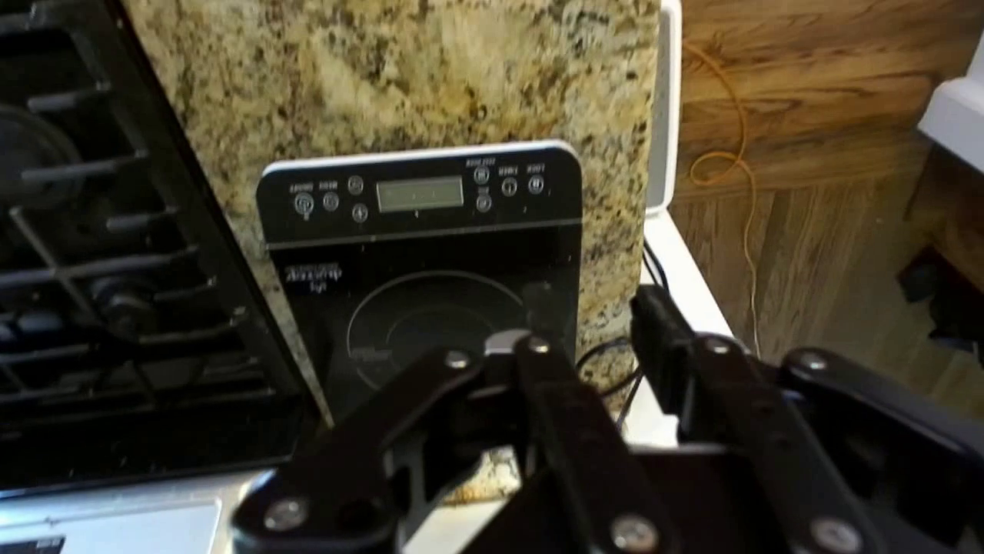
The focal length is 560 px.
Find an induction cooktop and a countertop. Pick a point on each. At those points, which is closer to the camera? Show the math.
Induction cooktop: pixel (431, 270), depth: about 54.2 cm
Countertop: pixel (431, 77), depth: about 48.8 cm
Depths: 48.8 < 54.2
Answer: countertop
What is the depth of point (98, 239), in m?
0.546
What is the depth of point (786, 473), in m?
0.080
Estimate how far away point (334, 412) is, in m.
0.672
